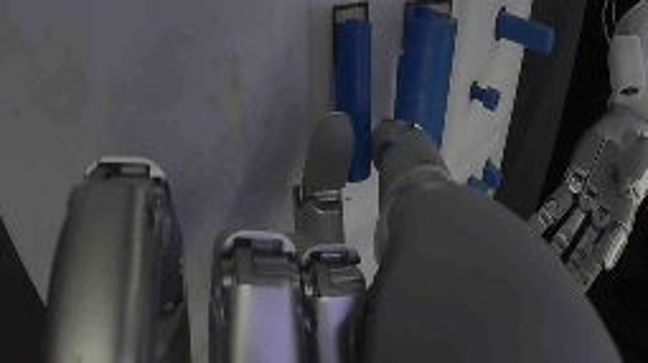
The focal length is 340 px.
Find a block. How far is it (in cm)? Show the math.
Location: (428, 67)
Edges: (400, 70), (448, 77)
Span in pixels = sqrt((448 - 400)^2 + (77 - 70)^2) = 49 px
Real span: about 2.2 cm
Depth = focal length * real span / span in pixels = 340 * 2.2 / 49 = 15.3 cm
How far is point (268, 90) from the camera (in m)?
0.124
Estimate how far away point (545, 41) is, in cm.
21.7
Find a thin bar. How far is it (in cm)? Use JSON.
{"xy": [357, 62], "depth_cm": 12.5}
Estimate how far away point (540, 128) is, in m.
0.489
